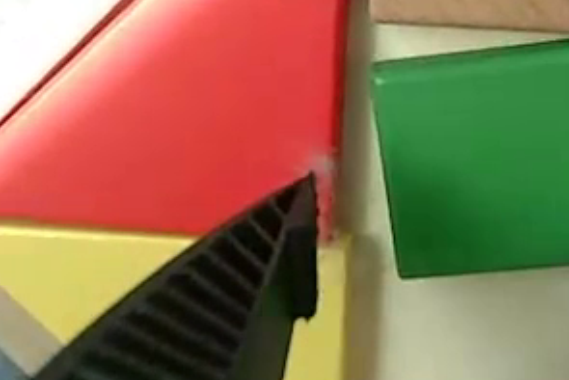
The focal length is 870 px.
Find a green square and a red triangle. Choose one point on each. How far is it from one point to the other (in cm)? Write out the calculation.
Green square: pixel (492, 135), depth: about 13.2 cm
Red triangle: pixel (201, 99), depth: about 13.6 cm
Offset across the image: about 4.5 cm
Depth offset = 13.6 - 13.2 = 0.4 cm
Straight-line distance = sqrt(offset across the image^2 + depth offset^2) = sqrt(4.5^2 + 0.4^2) = 4.5 cm
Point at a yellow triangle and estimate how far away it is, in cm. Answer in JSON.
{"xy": [68, 272], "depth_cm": 14.6}
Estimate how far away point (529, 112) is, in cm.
13.0
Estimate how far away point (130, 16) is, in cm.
13.4
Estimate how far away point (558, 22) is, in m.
0.131
